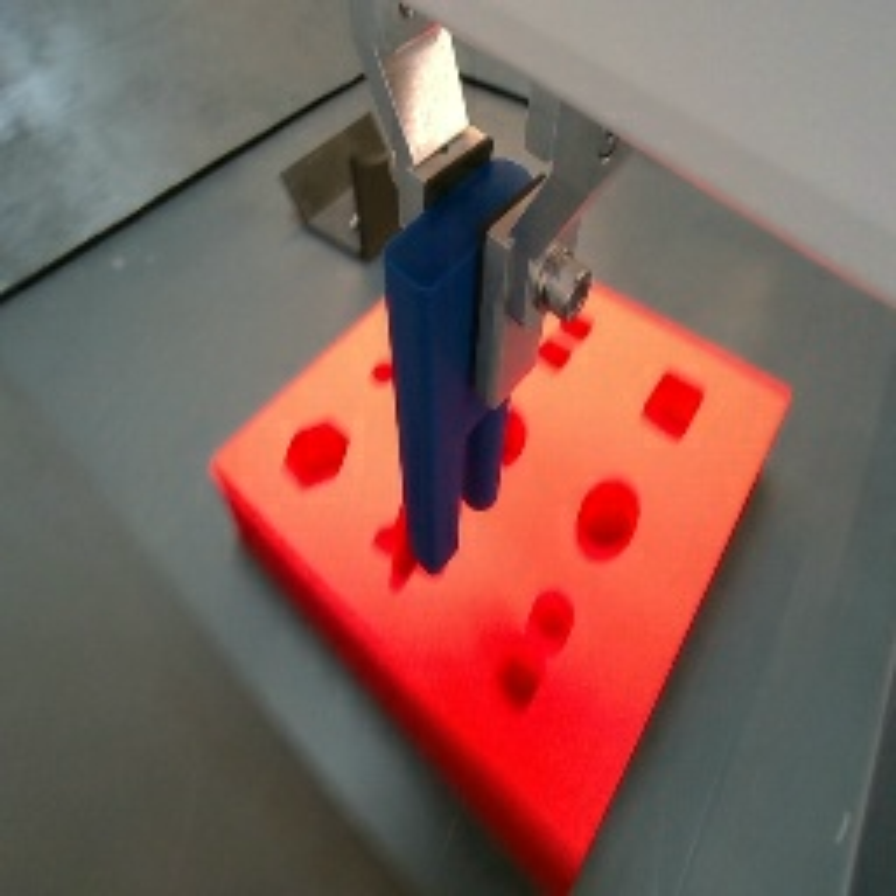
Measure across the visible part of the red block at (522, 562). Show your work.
Real size ≈ 23.4 cm
Opposite edges: (248, 425), (680, 641)
Size in pixels = √((680 - 248)² + (641 - 425)²) = 483 px
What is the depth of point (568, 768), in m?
0.207
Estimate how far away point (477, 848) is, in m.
0.237
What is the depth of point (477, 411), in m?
0.155
